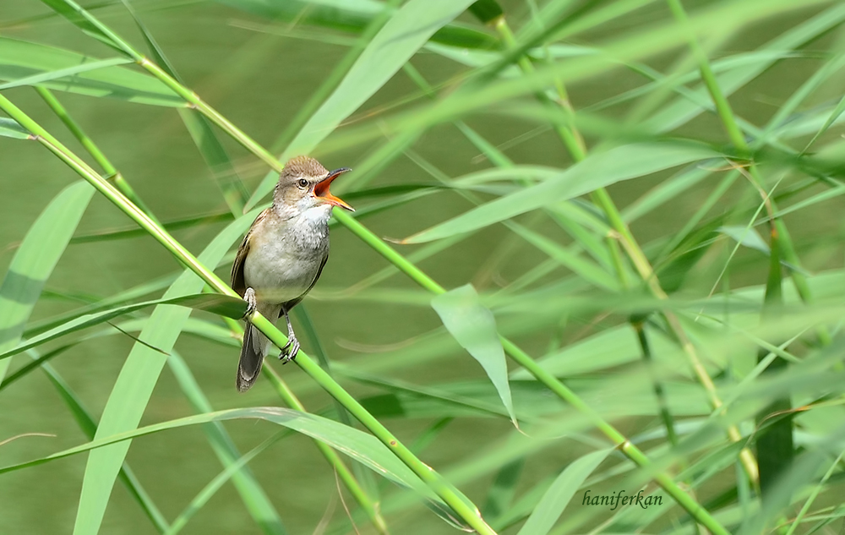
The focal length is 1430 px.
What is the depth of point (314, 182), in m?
0.924
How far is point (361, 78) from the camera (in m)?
0.609
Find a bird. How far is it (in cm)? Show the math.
Pixel: (284, 258)
Edge pixels: (240, 391), (314, 160)
Size in pixels = sqrt((314 - 240)**2 + (391 - 160)**2) = 243 px
Real size ~ 15.5 cm
Depth = focal length * real size / size in pixels = 1430 * 15.5 / 243 = 91.2 cm
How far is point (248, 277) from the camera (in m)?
0.925
